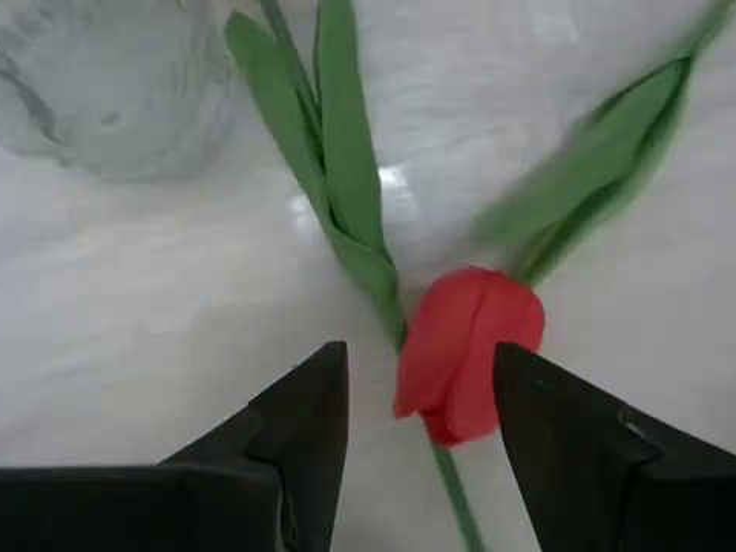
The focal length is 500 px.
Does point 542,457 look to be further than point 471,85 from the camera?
No

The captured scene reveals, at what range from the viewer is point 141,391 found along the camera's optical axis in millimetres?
148

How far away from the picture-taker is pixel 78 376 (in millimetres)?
147

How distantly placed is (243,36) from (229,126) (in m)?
0.03

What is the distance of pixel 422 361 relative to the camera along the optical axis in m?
0.12

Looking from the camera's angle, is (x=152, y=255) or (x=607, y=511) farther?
(x=152, y=255)

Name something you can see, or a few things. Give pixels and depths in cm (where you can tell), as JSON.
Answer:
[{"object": "clear glass vase", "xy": [82, 77]}, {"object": "red tulip", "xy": [468, 353], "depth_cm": 11.8}]

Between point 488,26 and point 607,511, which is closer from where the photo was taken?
point 607,511

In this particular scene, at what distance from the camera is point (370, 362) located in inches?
5.92

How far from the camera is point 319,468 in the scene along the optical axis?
7.5cm

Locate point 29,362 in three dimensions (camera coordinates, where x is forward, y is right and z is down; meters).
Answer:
(0.147, -0.100, 0.026)

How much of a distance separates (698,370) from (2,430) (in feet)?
0.70

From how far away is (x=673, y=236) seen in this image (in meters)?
0.15

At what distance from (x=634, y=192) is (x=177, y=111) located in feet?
0.44

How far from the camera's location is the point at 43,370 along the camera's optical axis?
0.15 metres

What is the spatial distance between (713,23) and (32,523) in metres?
0.20

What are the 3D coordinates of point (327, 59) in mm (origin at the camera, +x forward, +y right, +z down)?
(135, -11, -59)

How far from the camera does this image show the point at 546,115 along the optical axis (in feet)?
0.50
